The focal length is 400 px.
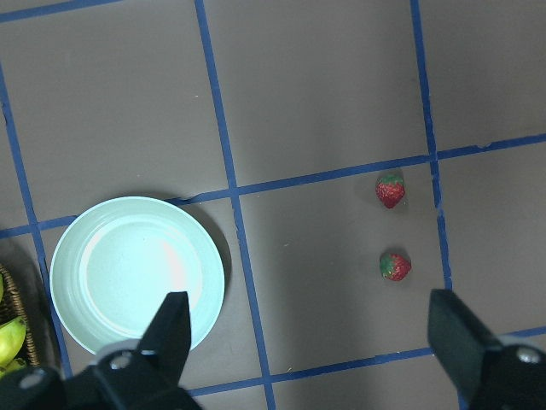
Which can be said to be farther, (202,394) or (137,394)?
(202,394)

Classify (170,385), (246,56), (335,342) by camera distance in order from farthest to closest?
1. (335,342)
2. (246,56)
3. (170,385)

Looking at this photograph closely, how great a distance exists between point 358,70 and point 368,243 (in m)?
0.197

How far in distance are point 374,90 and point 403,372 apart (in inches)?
13.31

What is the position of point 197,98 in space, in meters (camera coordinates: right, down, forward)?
(-0.091, -0.116, 0.443)

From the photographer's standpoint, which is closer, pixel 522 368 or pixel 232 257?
pixel 522 368

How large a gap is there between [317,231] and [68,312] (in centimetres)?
29.2

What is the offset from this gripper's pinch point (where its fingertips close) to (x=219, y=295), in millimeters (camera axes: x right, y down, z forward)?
(-79, 65, 286)

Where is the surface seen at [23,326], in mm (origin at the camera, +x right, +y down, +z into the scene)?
(-266, 128, 412)

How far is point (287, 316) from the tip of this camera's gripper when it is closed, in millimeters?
327

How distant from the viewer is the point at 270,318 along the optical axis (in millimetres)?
472

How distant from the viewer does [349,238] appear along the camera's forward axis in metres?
0.464

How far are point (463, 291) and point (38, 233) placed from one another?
49.9 centimetres

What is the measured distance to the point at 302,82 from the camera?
1.455 ft

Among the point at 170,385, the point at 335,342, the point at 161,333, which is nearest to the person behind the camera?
the point at 170,385

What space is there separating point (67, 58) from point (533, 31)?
0.519 meters

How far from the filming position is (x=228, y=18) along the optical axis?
0.435 m

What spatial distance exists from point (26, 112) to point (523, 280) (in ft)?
1.985

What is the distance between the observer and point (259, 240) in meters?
0.461

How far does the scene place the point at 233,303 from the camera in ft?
1.536

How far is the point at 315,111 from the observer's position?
0.447 meters

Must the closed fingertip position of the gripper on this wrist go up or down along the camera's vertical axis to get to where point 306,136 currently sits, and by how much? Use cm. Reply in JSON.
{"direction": "up", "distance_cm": 11.4}

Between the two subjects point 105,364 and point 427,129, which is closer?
point 105,364

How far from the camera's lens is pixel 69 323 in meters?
0.439

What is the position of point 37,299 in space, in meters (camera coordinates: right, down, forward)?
(-0.279, 0.111, 0.459)

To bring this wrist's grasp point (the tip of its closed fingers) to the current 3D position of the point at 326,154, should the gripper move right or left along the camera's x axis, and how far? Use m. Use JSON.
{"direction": "right", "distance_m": 0.041}

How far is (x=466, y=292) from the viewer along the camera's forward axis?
0.477 meters
